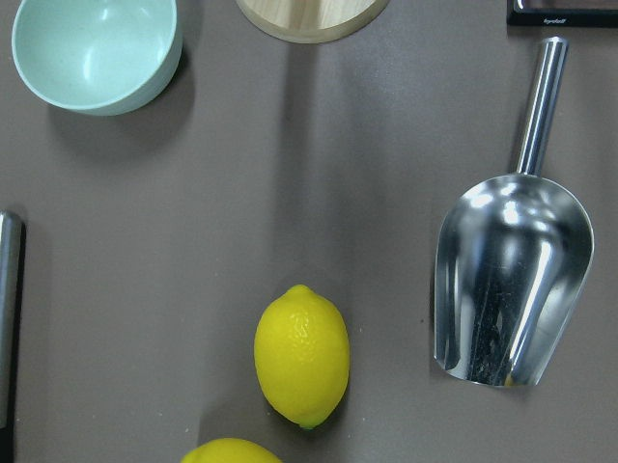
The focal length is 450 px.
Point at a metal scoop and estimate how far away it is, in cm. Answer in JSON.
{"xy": [516, 243], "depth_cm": 30.4}
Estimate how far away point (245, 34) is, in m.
0.385
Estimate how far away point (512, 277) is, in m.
0.305
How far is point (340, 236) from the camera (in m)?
0.349
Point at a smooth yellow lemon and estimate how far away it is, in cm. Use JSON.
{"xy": [301, 346], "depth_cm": 27.8}
